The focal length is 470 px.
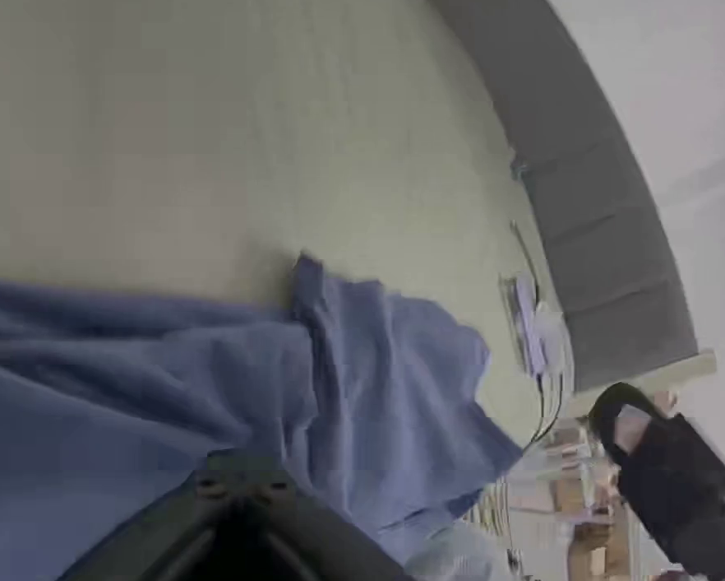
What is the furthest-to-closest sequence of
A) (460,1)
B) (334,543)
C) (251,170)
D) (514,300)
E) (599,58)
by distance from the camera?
(599,58), (460,1), (514,300), (251,170), (334,543)

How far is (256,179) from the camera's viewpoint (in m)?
0.29

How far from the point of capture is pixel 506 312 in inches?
28.40

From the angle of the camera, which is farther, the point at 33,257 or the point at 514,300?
the point at 514,300

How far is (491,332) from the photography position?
63.7 centimetres

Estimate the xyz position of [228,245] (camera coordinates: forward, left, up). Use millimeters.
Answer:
(248, 74, 25)

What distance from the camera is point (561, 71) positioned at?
1.06 m

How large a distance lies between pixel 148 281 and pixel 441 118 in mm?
705

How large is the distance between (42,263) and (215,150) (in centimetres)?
14.1

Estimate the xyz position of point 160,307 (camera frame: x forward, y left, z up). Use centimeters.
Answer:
(19.3, 8.9, -0.8)

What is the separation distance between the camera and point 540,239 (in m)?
1.05

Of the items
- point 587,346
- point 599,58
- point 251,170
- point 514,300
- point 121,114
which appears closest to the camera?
point 121,114

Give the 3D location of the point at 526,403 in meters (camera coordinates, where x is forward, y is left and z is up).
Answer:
(0.699, -0.260, -0.174)

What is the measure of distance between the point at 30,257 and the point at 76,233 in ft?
0.08

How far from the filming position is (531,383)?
0.74 metres

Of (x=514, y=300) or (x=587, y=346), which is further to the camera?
(x=587, y=346)

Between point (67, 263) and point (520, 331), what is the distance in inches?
28.07

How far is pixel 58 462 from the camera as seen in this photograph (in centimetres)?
13.9

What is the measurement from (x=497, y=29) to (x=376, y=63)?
77.3cm

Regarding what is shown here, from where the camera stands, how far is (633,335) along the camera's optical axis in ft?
3.00

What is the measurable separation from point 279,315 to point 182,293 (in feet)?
0.22

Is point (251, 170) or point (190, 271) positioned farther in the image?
point (251, 170)

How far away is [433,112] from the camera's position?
2.478 ft
